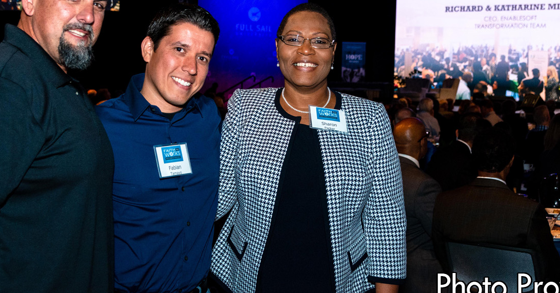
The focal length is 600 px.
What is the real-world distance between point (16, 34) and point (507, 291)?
2574 mm

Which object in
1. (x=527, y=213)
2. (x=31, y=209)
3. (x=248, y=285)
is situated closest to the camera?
(x=31, y=209)

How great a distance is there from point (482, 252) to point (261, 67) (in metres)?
11.2

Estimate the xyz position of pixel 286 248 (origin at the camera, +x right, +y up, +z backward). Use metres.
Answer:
(0.02, -0.31, -1.87)

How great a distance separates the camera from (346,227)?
1.88m

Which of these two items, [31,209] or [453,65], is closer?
[31,209]

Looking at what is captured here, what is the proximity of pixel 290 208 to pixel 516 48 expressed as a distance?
1375 cm

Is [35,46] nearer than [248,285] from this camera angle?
Yes

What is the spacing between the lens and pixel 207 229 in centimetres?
188

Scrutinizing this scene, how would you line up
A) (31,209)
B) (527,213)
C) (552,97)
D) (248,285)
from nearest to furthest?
1. (31,209)
2. (248,285)
3. (527,213)
4. (552,97)

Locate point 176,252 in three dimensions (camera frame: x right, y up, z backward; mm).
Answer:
(-306, -312, -1769)

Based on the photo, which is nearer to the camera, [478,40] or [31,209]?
[31,209]

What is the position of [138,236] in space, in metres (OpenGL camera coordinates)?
(-0.41, -0.26, -1.73)

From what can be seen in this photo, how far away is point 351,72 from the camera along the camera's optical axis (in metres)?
16.4

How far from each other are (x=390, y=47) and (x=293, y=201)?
1497cm

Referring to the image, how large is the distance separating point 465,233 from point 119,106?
1.91 m

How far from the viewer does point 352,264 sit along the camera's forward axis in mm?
1909

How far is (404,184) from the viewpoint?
3.40m

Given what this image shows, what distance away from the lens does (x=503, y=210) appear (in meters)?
2.90

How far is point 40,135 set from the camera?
1285 mm

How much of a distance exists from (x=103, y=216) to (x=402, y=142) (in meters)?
2.81

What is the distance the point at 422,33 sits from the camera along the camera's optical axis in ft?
50.3

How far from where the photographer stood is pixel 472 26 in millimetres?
14565
